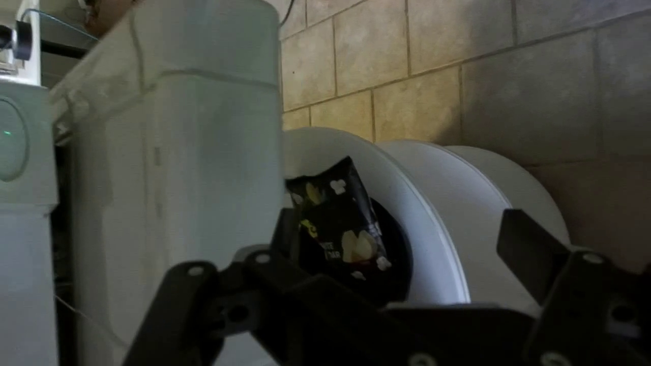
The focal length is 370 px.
Q1. From where the camera stands, is the point at (577, 186) or the point at (260, 150) closer? Return JSON.
A1. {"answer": "point at (260, 150)"}

Q2. What is the true 3D distance from the point at (502, 120) to the point at (191, 192)? Give it in cm. Return JSON.
A2. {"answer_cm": 99.8}

Q3. Which one is farther, camera-wise: the point at (591, 95) or the point at (294, 18)? Return JSON.
A3. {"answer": "point at (294, 18)"}

Q4. depth of the point at (124, 98)
Give it in cm. Return JSON.
A4. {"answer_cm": 22.7}

Q5. Which has more distance from the camera: the point at (502, 120) or the point at (191, 192)? Return JSON.
A5. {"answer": "point at (502, 120)"}

Q6. What is the direct line distance between the point at (294, 18) and the point at (577, 186)? Give it in cm. Return JSON.
A6. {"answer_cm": 125.8}

Q7. Could you work out the distance between the point at (124, 98) and the point at (591, 95)? Give it in cm. Return JSON.
A7. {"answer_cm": 98.7}

